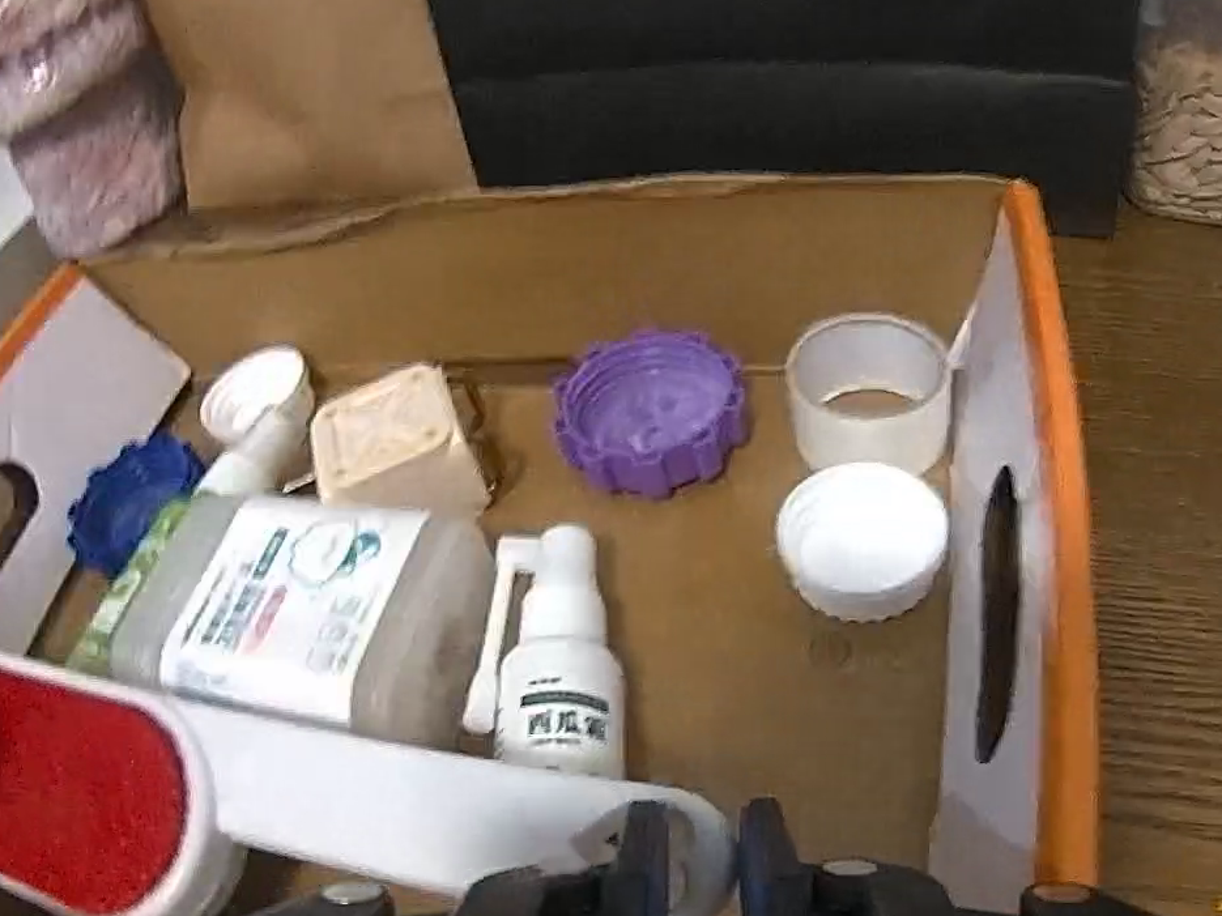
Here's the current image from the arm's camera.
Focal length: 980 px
To bring the small white spray bottle at <557, 672> toward the white cap at <864, 541>, should the gripper drag it leftward in the image? Return JSON.
=> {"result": "no"}
Quick one: tapping the small white spray bottle at <557, 672> to move it farther from the white cap at <864, 541>. left or right side, as seen in the image? Return JSON.
=> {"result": "right"}
Dragging both straight at the camera, does the white handle at <380, 789> reach it before the purple cap at <651, 410>? Return JSON.
=> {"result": "yes"}
Towing the white handle at <380, 789> and the purple cap at <651, 410> away from the lens together, is the purple cap at <651, 410> the trailing one? Return JSON.
=> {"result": "no"}
